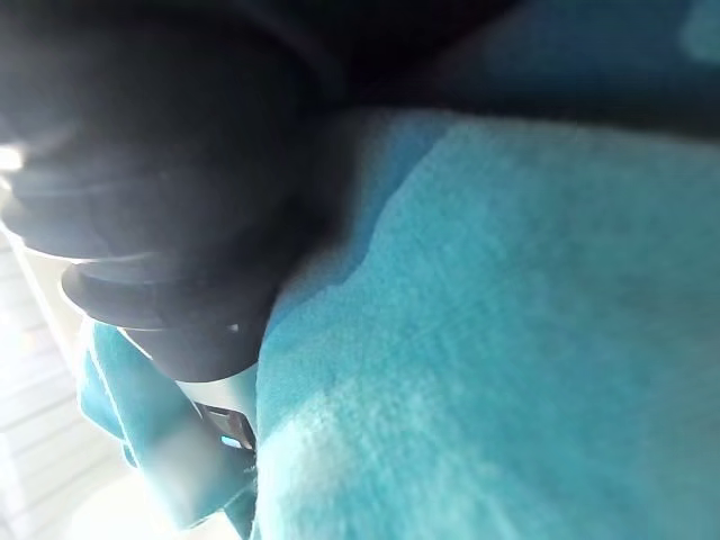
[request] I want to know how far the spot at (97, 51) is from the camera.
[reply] 3.8 centimetres, roughly.
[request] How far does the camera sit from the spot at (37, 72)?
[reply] Around 3.8 centimetres.
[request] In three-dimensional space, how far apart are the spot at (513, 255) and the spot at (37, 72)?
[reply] ~5.8 centimetres
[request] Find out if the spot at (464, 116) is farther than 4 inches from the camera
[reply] nope
